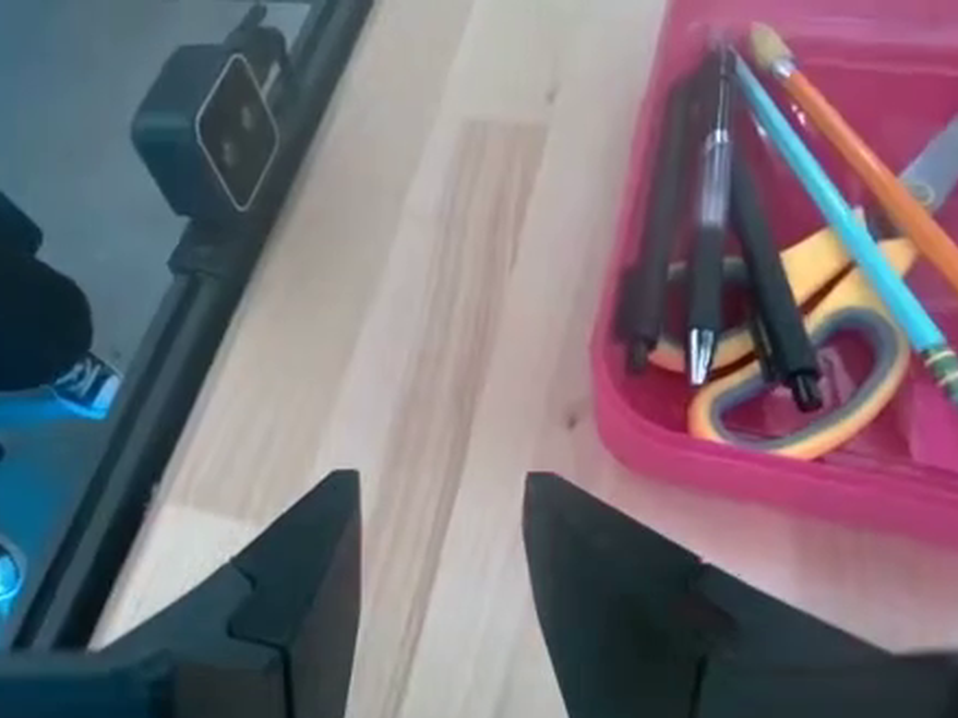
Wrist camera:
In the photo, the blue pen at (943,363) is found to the right of the gripper.
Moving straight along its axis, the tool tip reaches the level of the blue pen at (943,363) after 9 centimetres.
